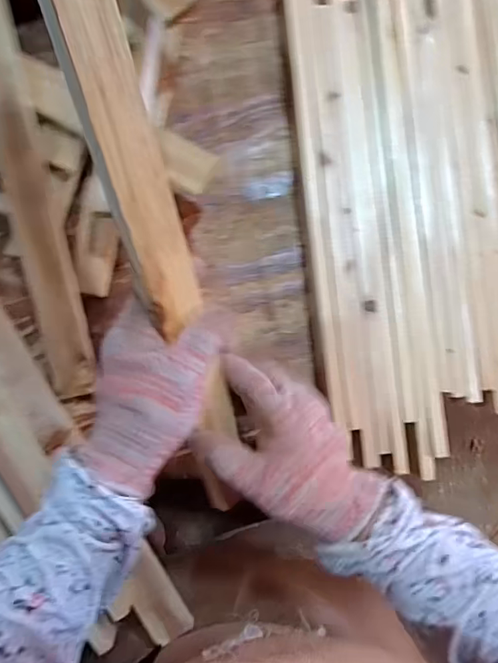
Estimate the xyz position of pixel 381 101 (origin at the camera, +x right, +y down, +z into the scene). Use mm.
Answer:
(141, -244, 557)

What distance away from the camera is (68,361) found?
52.5 centimetres

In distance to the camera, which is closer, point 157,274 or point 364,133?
point 157,274

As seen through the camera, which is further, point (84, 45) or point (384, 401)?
point (384, 401)

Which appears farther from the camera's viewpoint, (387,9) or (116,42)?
(387,9)

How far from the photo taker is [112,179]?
1.023 feet

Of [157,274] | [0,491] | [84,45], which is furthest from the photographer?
[0,491]

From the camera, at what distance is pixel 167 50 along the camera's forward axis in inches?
20.50

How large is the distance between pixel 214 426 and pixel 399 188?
331mm

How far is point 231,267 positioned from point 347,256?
12.4 cm

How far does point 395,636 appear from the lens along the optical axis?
0.495 meters

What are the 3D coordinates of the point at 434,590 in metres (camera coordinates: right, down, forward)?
(0.130, 0.182, 0.364)

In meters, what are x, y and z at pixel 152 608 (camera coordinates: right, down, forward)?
(-0.097, 0.279, 0.531)

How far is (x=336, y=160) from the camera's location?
55.1 centimetres

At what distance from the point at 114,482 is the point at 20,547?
68 mm

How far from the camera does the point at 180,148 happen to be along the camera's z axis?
492 millimetres

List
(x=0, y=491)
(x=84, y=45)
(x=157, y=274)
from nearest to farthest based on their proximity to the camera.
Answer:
(x=84, y=45), (x=157, y=274), (x=0, y=491)

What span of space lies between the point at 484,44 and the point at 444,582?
549 mm

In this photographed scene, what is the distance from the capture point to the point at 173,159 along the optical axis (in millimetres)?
490

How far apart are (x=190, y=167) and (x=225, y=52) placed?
0.172 m

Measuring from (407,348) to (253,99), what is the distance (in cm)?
31.9

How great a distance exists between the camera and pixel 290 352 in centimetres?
57.3

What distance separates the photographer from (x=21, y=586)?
1.030ft
